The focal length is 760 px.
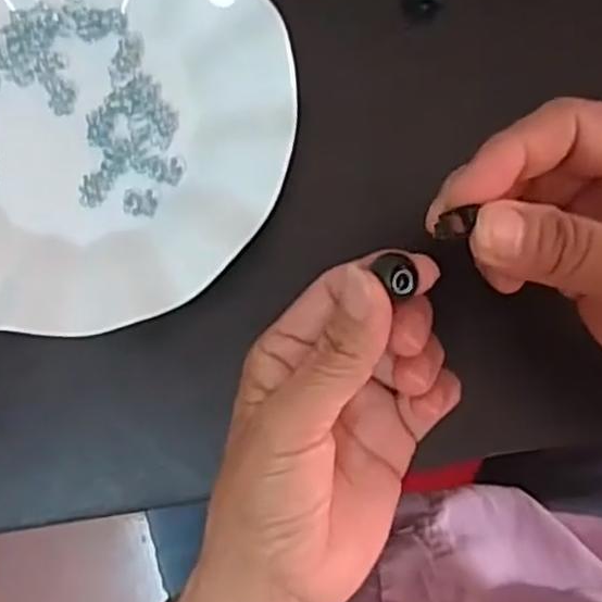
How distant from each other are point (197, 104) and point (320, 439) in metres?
0.164

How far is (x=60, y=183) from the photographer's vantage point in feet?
1.063

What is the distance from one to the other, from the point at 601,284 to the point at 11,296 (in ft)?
0.725

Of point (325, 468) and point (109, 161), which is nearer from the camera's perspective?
point (325, 468)

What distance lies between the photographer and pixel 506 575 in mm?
395

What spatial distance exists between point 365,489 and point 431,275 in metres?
0.088

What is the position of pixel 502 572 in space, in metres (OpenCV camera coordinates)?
(0.101, 0.138, 0.395)

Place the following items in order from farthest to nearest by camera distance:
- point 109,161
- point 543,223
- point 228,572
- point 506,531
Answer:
point 506,531
point 109,161
point 228,572
point 543,223

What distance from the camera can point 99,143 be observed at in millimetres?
324

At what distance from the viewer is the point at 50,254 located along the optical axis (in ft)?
1.032

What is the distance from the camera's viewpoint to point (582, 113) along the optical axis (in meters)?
0.236

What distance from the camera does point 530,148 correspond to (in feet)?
0.764

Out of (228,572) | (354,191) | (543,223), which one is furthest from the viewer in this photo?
(354,191)

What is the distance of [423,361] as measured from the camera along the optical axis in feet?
0.854

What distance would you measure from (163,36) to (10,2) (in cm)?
6.9

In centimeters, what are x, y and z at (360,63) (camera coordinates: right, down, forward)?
(2.5, -10.6, 34.8)

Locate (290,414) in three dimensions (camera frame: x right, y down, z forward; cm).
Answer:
(-0.4, 3.6, 24.1)

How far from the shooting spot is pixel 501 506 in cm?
41.8

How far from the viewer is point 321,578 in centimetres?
25.9

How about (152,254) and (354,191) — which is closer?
(152,254)

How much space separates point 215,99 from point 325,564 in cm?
19.7

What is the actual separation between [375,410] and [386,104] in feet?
0.474

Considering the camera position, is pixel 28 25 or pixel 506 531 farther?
pixel 506 531
